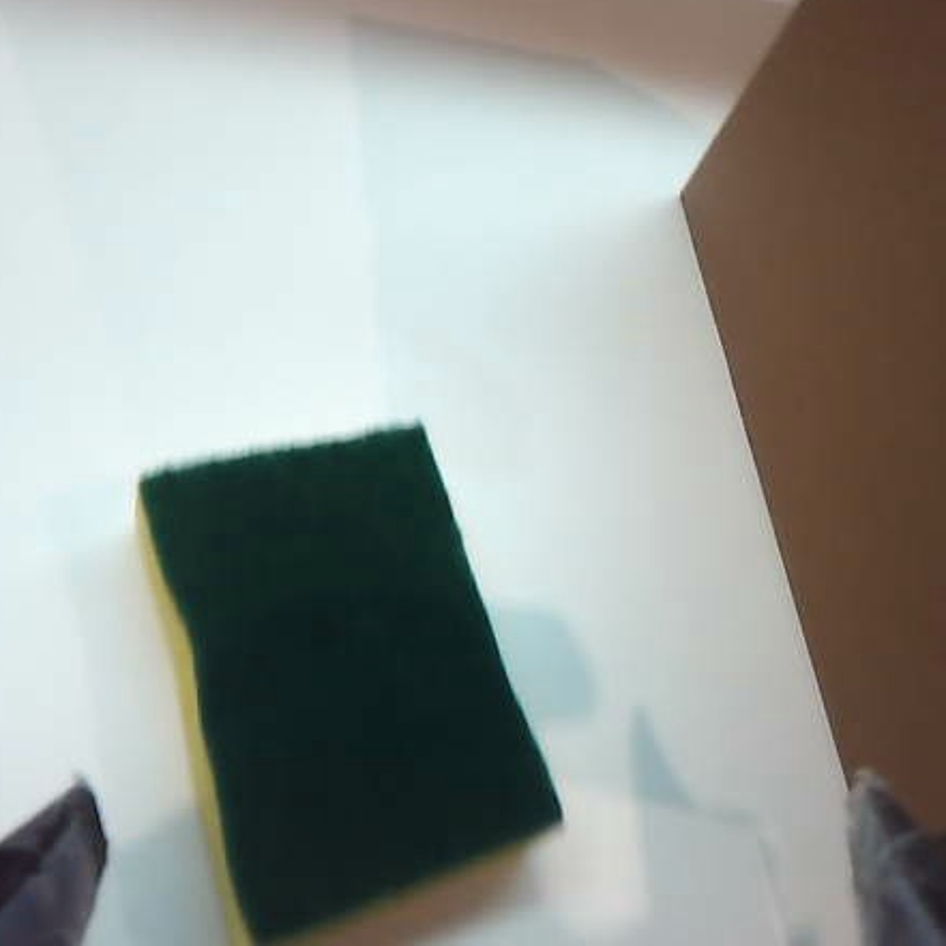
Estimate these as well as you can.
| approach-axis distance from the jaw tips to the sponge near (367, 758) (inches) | 3.3 |
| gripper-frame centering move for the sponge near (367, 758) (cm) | 3.5 to the left, 8.2 down |
